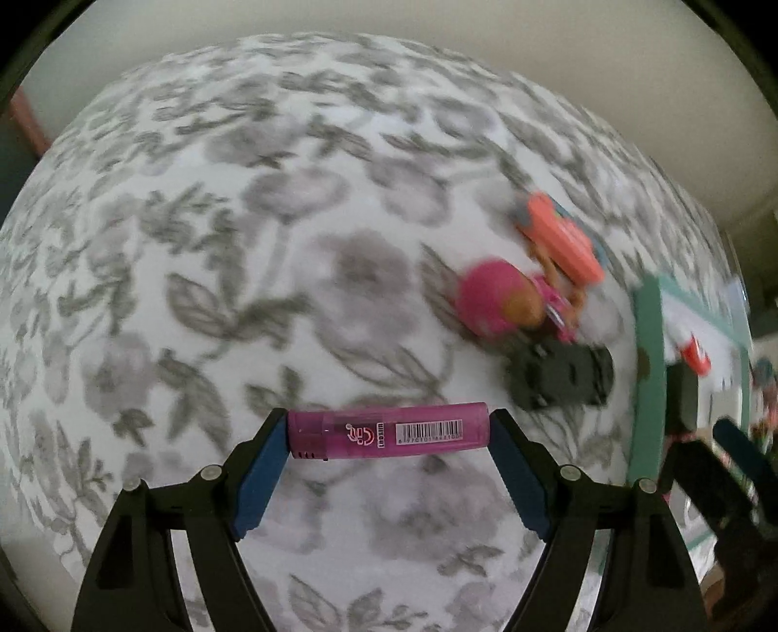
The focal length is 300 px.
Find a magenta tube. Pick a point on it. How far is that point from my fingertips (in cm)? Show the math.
Where the fingertips would meet: at (387, 412), depth ≈ 13.1 cm
Magenta tube: at (371, 433), depth ≈ 11.0 cm
Ahead = object depth − fingertip depth = 11.0 − 13.1 = -2.1 cm
Right of the fingertips ≈ -0.6 cm
Down from the fingertips ≈ 0.3 cm
Total distance = √(ahead² + right² + down²) = √((-2.1)² + (-0.6)² + 0.3²) = 2.2 cm
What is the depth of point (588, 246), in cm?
15.9
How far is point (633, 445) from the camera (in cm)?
14.8
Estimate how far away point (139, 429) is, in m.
0.121
